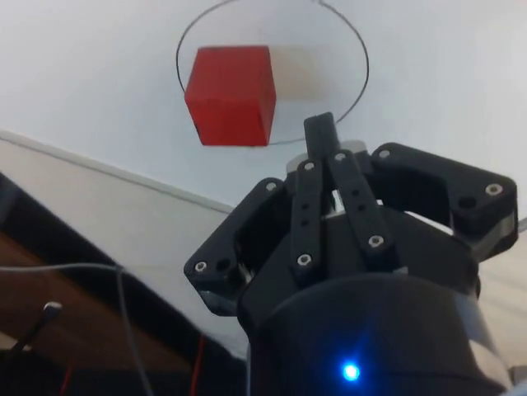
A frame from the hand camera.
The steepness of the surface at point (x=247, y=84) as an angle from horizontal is 87°.
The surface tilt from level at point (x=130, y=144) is 0°.
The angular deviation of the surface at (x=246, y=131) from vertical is 90°.
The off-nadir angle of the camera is 58°.
